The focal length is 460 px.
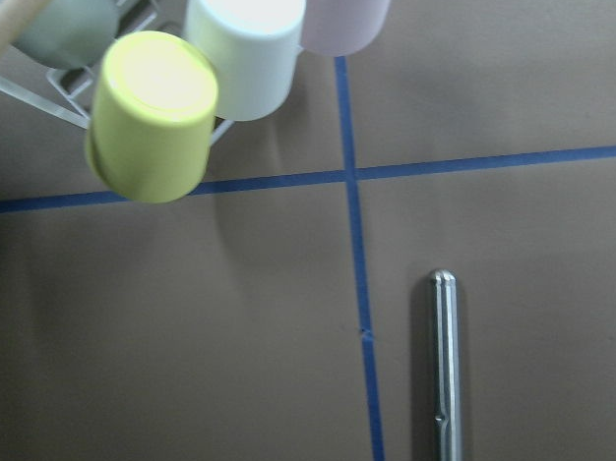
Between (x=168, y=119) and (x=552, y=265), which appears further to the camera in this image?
(x=552, y=265)

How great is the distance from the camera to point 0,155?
1.243 feet

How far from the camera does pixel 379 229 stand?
1.254ft

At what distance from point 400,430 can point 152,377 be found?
21.3cm

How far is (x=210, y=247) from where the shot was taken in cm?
38.1

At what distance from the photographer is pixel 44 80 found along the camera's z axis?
37.8 cm

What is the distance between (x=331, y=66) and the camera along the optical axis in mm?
381

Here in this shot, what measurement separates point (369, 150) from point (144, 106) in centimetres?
20.6

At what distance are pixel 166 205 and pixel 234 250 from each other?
0.221 ft

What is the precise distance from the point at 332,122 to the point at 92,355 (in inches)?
10.97

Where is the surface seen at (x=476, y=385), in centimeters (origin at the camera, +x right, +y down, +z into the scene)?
(14.2, 13.1, 38.4)

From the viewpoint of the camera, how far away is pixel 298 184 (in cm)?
38.2

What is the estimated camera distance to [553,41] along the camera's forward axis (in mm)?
382

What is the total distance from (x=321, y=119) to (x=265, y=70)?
135mm

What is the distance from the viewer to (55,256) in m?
0.38

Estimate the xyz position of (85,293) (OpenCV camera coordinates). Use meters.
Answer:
(-0.186, 0.053, 0.381)

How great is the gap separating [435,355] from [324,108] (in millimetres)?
224

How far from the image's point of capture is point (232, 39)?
231 mm

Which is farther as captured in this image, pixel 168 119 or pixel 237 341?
pixel 237 341

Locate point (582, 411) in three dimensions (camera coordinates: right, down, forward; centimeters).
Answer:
(23.1, 15.3, 38.4)
